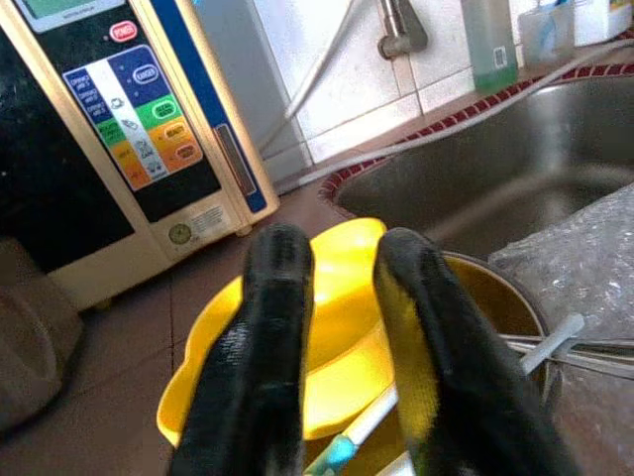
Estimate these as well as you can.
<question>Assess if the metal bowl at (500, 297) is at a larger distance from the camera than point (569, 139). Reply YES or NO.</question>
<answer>NO</answer>
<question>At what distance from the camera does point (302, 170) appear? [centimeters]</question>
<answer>Around 54.6 centimeters.</answer>
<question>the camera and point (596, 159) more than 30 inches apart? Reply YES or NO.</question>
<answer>NO</answer>
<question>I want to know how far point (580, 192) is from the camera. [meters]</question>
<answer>0.539 meters or so.</answer>
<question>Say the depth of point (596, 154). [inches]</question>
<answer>Estimated at 21.2 inches.</answer>
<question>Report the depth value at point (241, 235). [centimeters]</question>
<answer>It's 40.1 centimeters away.</answer>
